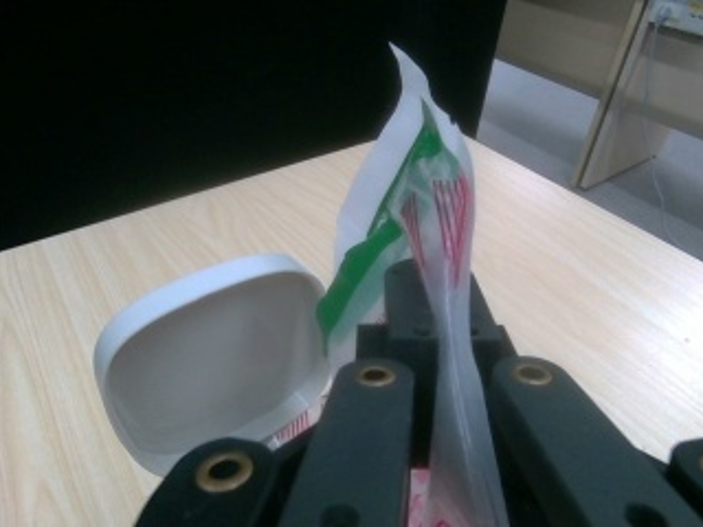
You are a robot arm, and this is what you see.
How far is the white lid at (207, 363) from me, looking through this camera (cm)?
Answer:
about 15.3 cm
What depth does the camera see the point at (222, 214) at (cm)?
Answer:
about 47.3 cm
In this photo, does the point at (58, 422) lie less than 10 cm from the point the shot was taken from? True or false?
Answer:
false
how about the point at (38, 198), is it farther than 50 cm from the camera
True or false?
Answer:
true
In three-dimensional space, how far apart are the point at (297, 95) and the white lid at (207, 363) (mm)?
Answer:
about 838 mm
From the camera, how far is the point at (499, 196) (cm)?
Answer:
about 51.2 cm
